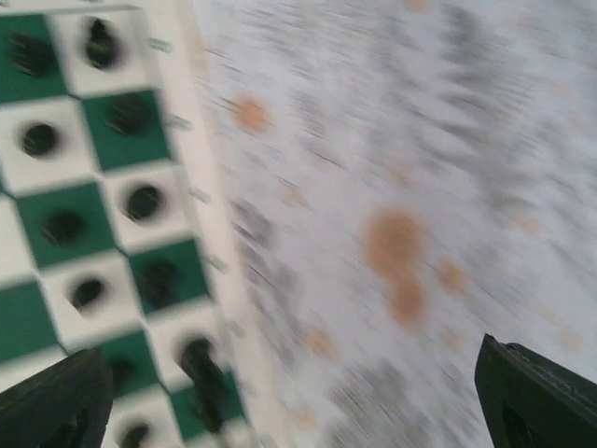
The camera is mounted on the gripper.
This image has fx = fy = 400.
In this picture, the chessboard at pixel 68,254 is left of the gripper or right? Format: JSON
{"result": "left"}

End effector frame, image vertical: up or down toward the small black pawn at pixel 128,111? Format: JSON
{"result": "up"}

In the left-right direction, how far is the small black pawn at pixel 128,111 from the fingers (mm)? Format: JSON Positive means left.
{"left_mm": 84}

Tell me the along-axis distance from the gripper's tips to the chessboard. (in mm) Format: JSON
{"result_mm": 87}

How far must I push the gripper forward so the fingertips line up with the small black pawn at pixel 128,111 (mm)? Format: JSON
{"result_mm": 120}

